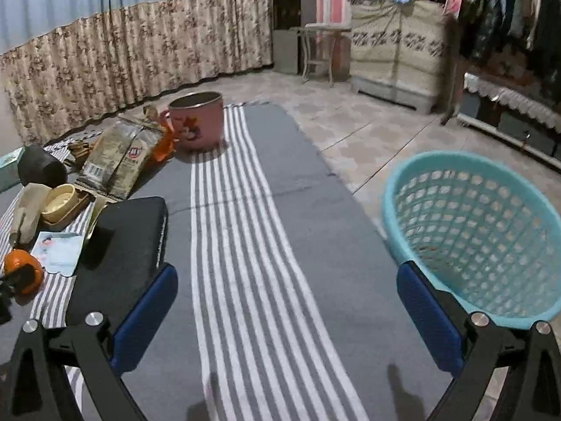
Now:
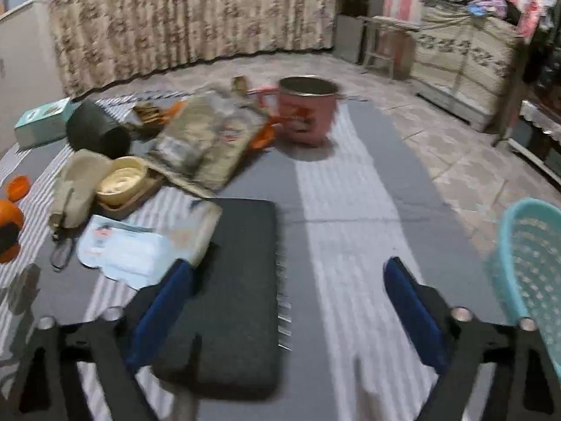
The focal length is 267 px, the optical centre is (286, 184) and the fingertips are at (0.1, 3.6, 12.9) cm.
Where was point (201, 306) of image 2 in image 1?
[94, 274]
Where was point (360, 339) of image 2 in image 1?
[222, 294]
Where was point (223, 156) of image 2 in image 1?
[129, 171]
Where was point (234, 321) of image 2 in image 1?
[115, 283]
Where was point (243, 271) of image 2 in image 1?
[129, 248]
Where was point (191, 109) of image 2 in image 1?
[106, 138]
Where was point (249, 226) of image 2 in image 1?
[136, 216]
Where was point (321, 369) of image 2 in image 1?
[186, 319]
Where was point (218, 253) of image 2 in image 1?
[113, 238]
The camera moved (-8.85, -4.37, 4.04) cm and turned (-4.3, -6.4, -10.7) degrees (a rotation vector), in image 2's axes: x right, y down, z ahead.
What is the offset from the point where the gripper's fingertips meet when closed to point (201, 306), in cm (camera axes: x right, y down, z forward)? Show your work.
Same point in image 1: (94, 274)
Lens distortion: noticeable, but triangulation still works here
With the camera's turn undone = (94, 274) rotated by (4.3, 6.4, 10.7) degrees = (128, 216)
Disparity in y = 216 - 306 = -90 px
Pixels from centre = 216 - 184 = 32 px
Depth = (focal length · move down - pixels from centre · move ahead) / disparity = (267 · (-4.37) - 32 · 4.04) / (-90) = (-1166.79 - 129.28) / (-90) = -1296.07 / (-90) = 14.4 cm
Right of the camera ≈ -5.1 cm
Down from the camera ≈ 7.3 cm
Offset = (right, down, depth) - fingertips = (-5.1, 7.3, 14.4) - (0.1, 3.6, 12.9) = (-5.2, 3.7, 1.5) cm
Between the fingers? no
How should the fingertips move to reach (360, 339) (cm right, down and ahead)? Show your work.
Same point in image 1: (222, 294)
Lens distortion: too large to triangulate
Depth by eye ≈ 15.1 cm
Right of the camera ≈ 4.9 cm
Down from the camera ≈ 10.3 cm
Offset = (right, down, depth) - fingertips = (4.9, 10.3, 15.1) - (0.1, 3.6, 12.9) = (4.8, 6.7, 2.2) cm
Between the fingers? no
